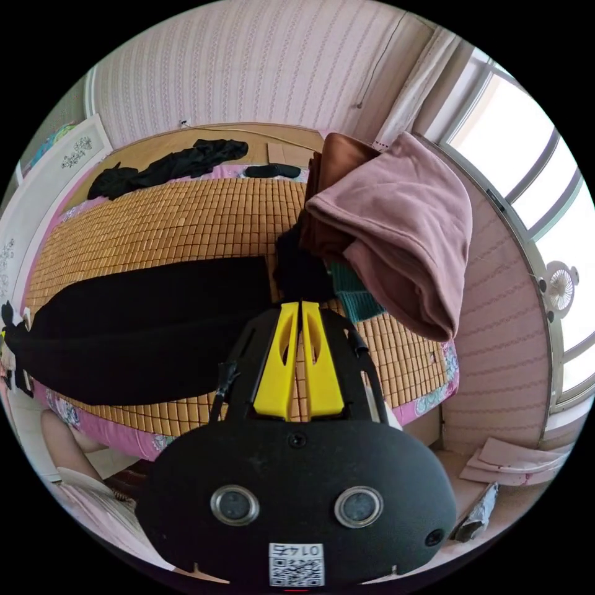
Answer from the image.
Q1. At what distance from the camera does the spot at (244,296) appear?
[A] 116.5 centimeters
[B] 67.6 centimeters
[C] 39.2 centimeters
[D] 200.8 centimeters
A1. C

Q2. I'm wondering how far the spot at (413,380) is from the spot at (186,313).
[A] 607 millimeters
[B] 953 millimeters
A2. A

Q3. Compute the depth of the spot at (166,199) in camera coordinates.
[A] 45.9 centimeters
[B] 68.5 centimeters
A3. A

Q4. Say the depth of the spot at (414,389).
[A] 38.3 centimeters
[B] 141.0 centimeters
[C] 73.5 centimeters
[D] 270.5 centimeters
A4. A

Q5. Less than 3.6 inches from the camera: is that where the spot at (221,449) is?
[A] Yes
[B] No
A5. A

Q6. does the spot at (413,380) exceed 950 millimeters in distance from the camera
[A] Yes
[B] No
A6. B

